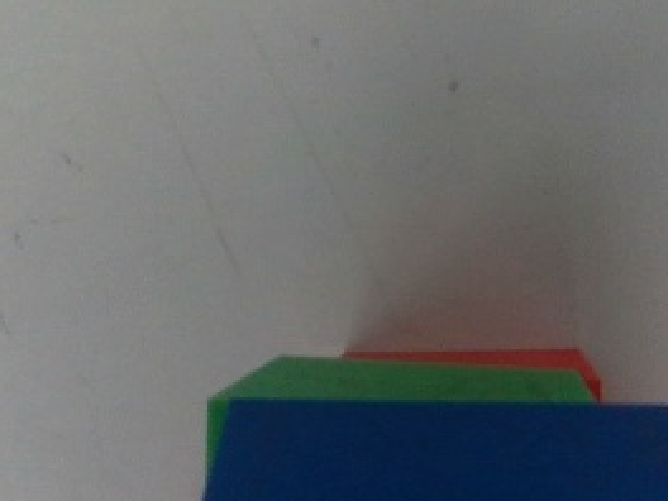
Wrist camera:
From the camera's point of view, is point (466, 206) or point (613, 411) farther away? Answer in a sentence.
Between point (613, 411) and point (466, 206), the one lying at greater depth is point (466, 206).
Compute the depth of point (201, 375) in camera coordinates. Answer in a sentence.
The distance between the camera and point (201, 375) comes out to 0.239m.
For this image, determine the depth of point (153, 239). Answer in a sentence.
The image puts point (153, 239) at a depth of 0.241m.
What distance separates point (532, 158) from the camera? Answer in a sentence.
Point (532, 158) appears at a camera distance of 0.235m.
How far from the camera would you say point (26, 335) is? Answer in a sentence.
By my estimate, point (26, 335) is 0.242m from the camera.
